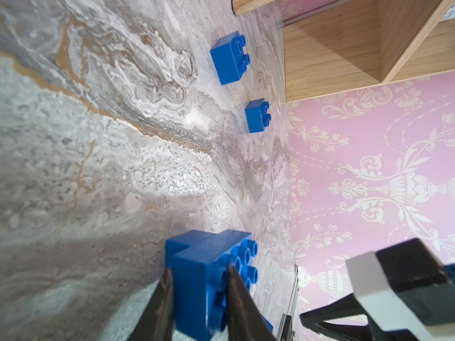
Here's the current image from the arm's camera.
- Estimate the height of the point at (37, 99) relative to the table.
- 0.0 cm.
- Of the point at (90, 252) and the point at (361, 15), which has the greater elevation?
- The point at (361, 15).
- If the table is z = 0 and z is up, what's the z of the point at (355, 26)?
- 16.0 cm.
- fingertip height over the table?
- 2.9 cm.
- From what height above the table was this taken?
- 8.2 cm.
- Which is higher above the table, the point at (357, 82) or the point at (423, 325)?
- The point at (357, 82).
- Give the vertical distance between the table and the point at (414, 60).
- 25.5 cm.
